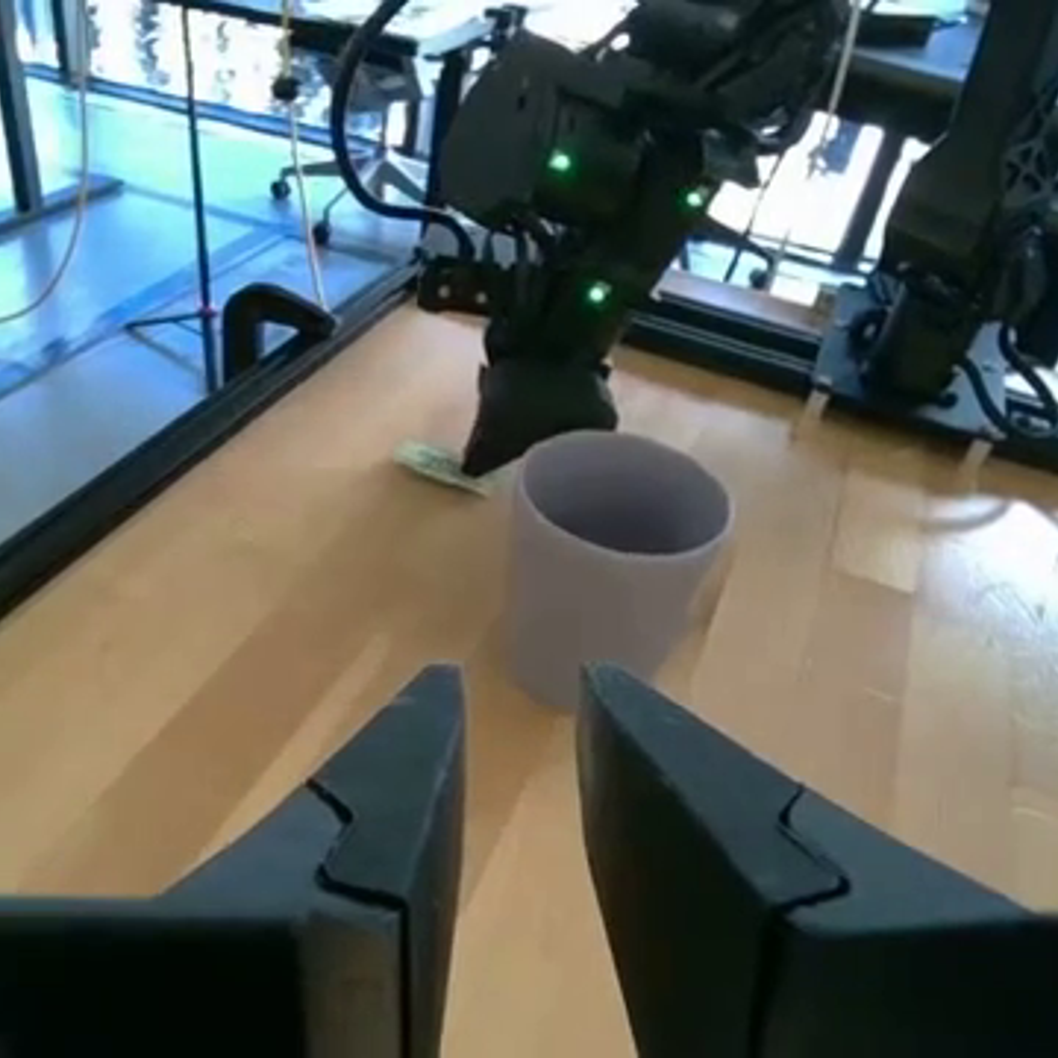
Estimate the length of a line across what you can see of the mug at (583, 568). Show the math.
True size ~ 8.5 cm
Endpoints: (506, 562), (717, 581)
Size in the image = sqrt((717 - 506)**2 + (581 - 562)**2) = 212 px
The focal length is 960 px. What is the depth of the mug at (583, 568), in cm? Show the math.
Distance from the camera = focal length * true size / size in the image = 960 * 8.5 / 212 = 38.5 cm
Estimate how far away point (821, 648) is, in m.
0.480
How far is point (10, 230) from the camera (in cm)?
288.4
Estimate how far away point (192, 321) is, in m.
2.567
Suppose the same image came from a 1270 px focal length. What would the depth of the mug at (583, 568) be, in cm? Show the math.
Distance from the camera = focal length * true size / size in the image = 1270 * 8.5 / 212 = 50.9 cm
